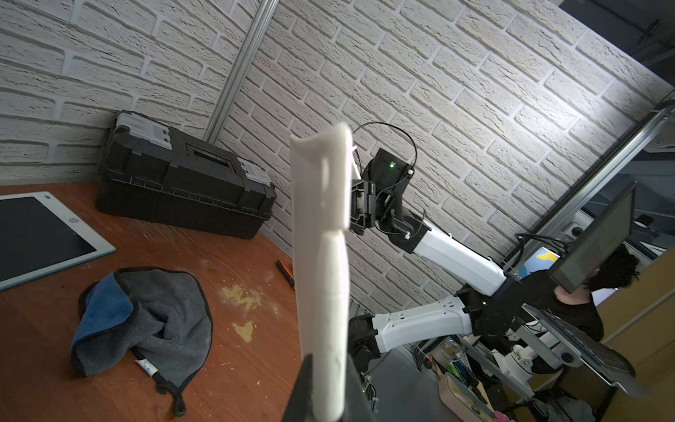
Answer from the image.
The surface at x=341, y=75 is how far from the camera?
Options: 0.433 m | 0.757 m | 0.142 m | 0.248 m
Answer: 0.757 m
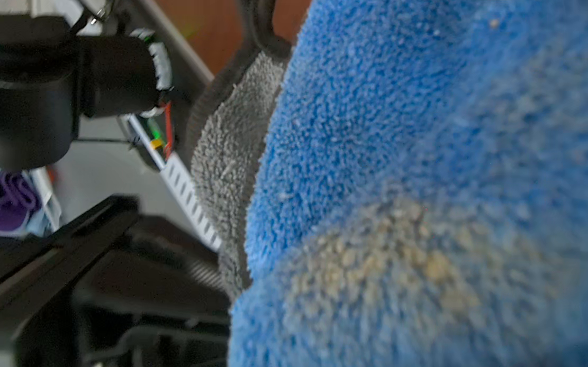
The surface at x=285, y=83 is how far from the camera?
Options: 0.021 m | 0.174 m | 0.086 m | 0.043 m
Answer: 0.086 m
